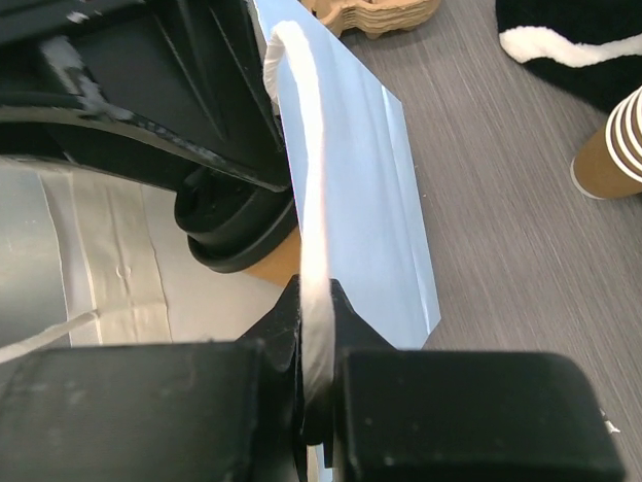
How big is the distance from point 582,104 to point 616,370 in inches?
11.19

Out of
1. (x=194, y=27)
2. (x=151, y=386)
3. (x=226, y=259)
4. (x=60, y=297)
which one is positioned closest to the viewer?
(x=151, y=386)

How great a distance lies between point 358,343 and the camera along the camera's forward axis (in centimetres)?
8.5

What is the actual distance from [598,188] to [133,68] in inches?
16.98

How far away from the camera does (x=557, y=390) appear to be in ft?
0.105

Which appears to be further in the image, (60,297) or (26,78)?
(60,297)

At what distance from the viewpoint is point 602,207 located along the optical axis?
42.0 cm

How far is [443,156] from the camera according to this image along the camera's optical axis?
446mm

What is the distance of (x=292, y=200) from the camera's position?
6.86 inches

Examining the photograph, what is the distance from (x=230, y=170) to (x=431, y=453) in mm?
137

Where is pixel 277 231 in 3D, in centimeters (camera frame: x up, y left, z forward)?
(0.4, 1.9, 17.6)

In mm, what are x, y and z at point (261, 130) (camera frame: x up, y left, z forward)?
(44, 23, 160)

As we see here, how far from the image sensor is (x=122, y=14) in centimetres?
11.2

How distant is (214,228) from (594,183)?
0.387 metres

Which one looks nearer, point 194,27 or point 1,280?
point 194,27

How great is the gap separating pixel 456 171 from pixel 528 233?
0.100m

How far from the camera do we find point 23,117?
0.341 ft

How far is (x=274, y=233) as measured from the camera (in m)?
0.175

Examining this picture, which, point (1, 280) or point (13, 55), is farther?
point (1, 280)

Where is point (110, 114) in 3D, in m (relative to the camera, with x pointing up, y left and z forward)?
(0.035, 0.058, 0.111)

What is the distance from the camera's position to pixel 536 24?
428 millimetres

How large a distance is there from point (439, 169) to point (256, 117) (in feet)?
1.075

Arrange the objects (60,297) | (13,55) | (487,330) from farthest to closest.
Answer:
(60,297), (487,330), (13,55)
